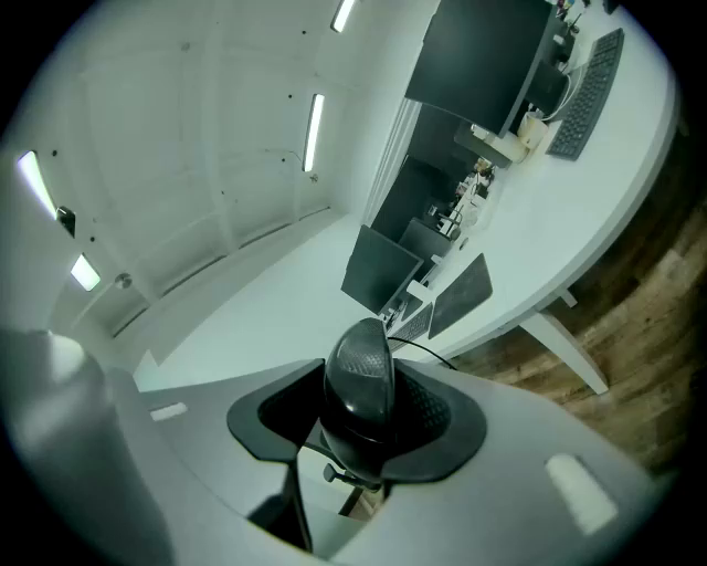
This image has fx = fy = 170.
Input: Give the depth of the point at (345,198) relative to the camera. [centimeters] Answer in a sentence.
Output: The point at (345,198) sits 391 centimeters from the camera.
Input: Is the point at (264,353) farther from the camera than the black mouse, or is it the other way around? Answer in a sentence.
Output: Of the point at (264,353) and the black mouse, the more remote from the camera is the point at (264,353).
Input: Along the viewing direction, how far away is the point at (202,337)? [centimeters] Answer in a sentence.
Output: From the lens, the point at (202,337) is about 160 centimeters away.
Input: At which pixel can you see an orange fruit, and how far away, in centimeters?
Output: This photo doesn't show any orange fruit.
